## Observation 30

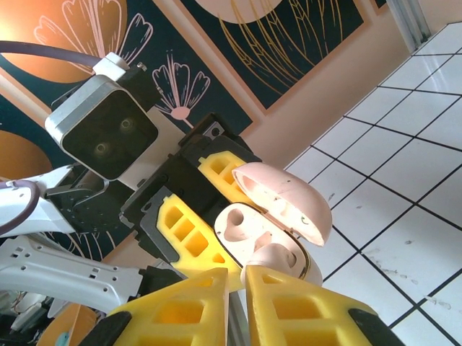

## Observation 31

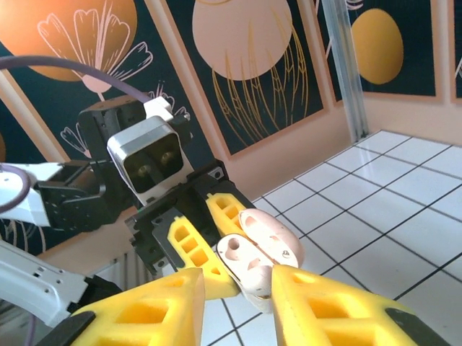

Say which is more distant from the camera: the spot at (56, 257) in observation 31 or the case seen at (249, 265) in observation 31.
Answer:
spot at (56, 257) in observation 31
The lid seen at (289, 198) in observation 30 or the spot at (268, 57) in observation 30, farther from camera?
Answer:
spot at (268, 57) in observation 30
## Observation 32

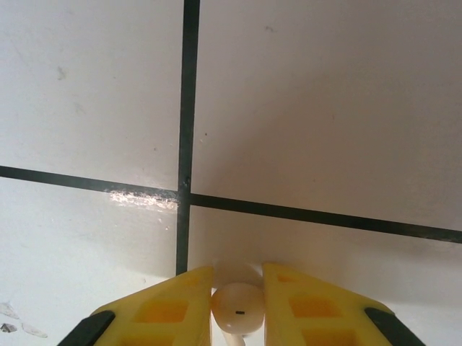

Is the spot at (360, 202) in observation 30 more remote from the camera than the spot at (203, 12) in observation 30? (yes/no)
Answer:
no
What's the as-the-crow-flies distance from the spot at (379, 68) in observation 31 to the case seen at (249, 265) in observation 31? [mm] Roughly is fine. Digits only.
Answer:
733
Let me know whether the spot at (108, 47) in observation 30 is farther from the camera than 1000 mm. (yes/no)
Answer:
no
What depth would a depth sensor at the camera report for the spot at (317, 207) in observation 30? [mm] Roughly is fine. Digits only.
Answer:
102
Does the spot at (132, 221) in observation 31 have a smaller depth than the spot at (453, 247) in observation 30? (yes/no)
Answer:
yes
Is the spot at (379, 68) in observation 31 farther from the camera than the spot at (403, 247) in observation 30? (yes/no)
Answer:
yes
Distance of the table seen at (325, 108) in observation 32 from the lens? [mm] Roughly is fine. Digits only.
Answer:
72
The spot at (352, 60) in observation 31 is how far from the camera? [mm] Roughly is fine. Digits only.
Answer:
773
